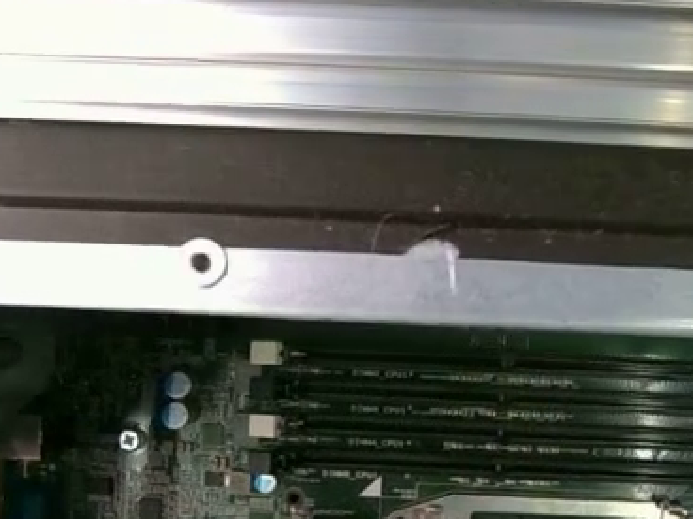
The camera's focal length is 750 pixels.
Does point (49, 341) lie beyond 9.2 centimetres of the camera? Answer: yep
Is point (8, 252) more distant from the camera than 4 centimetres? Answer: yep
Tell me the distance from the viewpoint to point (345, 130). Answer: 7.6 centimetres
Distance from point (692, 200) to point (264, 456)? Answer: 14.9 centimetres
